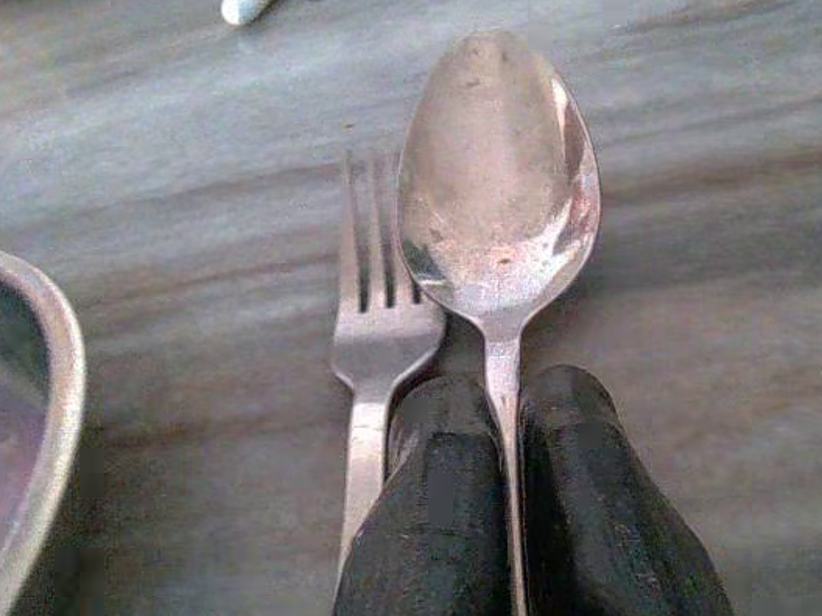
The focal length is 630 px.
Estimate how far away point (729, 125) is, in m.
0.132
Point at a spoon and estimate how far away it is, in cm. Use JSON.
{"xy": [500, 198], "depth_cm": 12.4}
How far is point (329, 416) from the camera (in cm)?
11.2
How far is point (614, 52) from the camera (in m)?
0.160
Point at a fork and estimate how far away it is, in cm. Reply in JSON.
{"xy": [388, 327], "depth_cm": 11.8}
